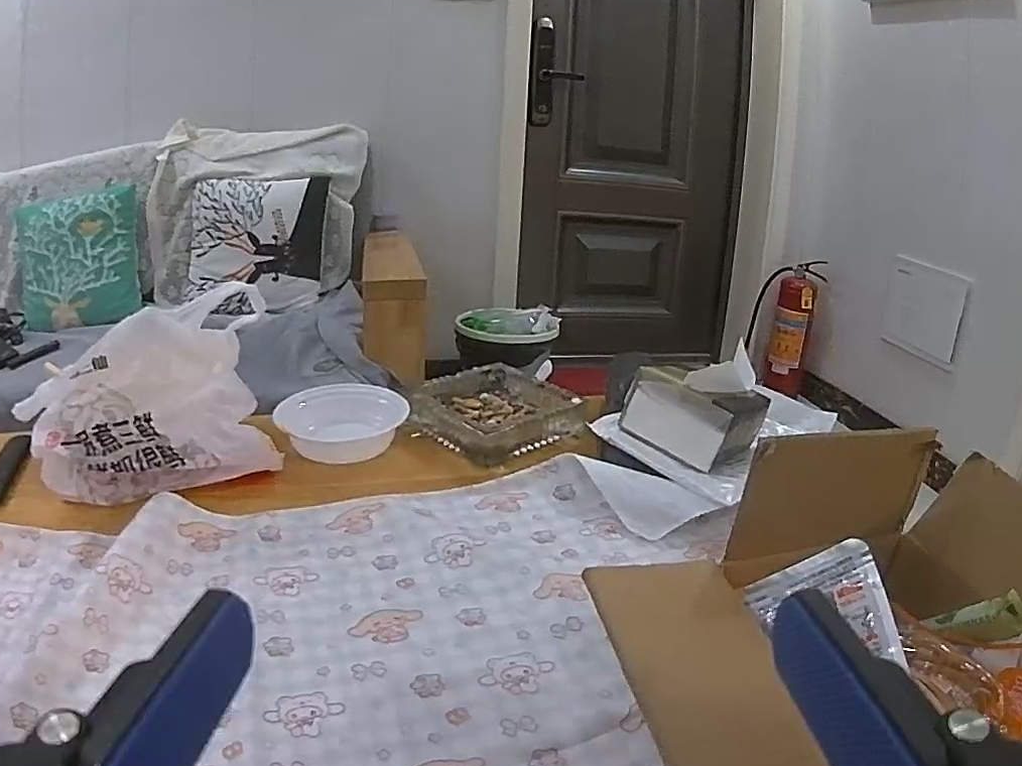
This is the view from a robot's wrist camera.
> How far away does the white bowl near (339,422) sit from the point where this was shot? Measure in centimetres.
around 62.3 cm
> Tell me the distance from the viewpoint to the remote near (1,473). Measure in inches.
around 19.7 in
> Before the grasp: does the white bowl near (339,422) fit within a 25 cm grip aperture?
yes
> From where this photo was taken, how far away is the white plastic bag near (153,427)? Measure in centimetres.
around 44.7 cm
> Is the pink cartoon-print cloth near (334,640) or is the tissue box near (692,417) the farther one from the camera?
the tissue box
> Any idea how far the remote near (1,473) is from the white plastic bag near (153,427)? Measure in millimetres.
around 274 mm
